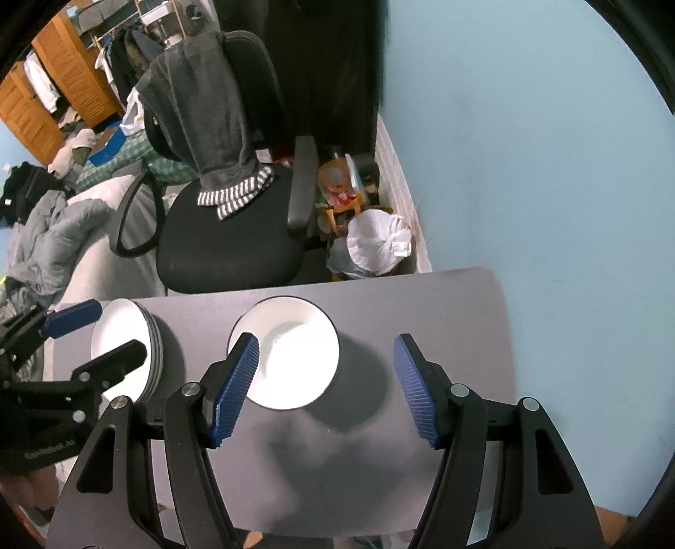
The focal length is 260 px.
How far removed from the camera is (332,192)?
85.5 cm

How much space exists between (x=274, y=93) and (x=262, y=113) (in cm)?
7.6

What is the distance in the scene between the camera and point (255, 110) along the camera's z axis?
55.7cm

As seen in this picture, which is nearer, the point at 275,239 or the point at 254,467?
the point at 254,467

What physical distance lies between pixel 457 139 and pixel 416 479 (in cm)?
52.4

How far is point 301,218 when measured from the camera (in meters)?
0.46

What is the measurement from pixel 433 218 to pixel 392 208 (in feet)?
1.28

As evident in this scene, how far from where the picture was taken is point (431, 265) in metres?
0.64

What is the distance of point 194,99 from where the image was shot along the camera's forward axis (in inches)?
19.75

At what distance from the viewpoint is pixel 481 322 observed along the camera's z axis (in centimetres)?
31.2

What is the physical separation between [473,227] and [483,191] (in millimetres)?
74

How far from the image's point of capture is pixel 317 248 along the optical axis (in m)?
1.04

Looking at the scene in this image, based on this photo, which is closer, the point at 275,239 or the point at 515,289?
the point at 515,289

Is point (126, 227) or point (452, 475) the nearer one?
point (452, 475)

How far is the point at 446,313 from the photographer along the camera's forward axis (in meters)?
0.32

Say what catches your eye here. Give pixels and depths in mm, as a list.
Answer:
- black office chair [232,228]: 658 mm
- white bag [378,245]: 731 mm
- grey table [443,321]: 319 mm

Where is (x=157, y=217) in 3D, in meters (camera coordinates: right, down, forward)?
(-0.551, -0.185, 0.698)

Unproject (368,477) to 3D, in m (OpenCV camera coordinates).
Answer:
(0.052, 0.260, 0.257)
